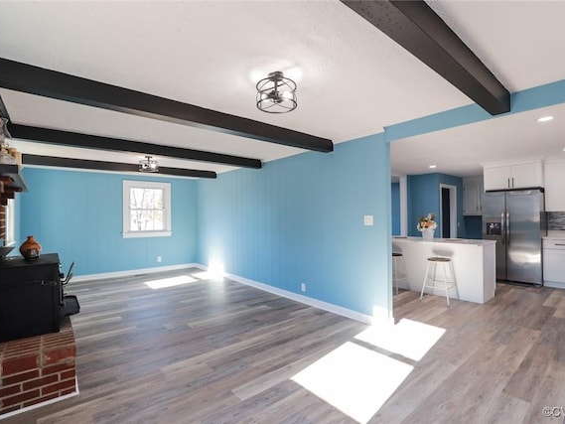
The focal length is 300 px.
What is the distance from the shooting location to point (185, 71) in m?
2.16

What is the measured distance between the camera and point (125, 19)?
1.57 meters

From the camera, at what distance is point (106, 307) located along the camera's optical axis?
4521mm

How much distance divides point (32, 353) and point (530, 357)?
4.13 m

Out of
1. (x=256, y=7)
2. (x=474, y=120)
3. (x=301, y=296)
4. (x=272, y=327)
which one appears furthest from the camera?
(x=301, y=296)

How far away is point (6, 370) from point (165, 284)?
3.88 m

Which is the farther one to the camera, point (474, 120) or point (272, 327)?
point (272, 327)

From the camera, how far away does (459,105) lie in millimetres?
2859

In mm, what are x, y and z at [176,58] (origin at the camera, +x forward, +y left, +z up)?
(1974, 695, 1008)

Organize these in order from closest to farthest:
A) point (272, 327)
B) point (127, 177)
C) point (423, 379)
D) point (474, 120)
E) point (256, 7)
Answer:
point (256, 7), point (423, 379), point (474, 120), point (272, 327), point (127, 177)

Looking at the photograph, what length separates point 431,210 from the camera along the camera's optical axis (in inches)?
276

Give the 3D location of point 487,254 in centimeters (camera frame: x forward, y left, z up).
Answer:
(448, -309, -65)

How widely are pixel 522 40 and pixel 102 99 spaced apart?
9.48 feet

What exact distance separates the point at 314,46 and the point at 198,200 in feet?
21.3

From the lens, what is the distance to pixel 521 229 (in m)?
5.35

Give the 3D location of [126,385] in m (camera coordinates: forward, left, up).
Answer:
(2.44, 1.26, -1.40)

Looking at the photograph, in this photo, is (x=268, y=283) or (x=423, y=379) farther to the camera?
(x=268, y=283)

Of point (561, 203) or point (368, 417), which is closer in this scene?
point (368, 417)

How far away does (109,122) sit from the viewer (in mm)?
3291

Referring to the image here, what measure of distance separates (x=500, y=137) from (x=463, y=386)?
2958 millimetres

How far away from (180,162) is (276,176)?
1.98m

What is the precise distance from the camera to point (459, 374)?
245 centimetres

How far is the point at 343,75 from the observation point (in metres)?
2.22
